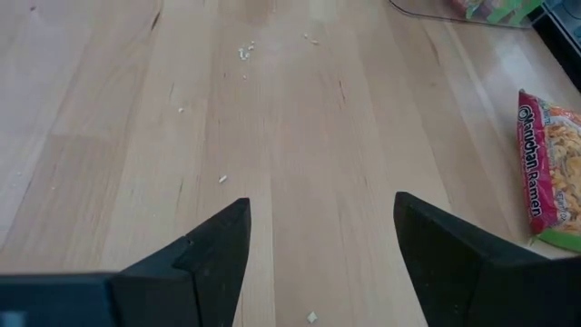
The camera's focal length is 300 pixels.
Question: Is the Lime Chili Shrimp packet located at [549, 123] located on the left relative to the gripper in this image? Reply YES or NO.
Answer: NO

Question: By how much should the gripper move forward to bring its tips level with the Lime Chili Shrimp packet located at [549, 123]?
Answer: About 5.7 inches along the axis.

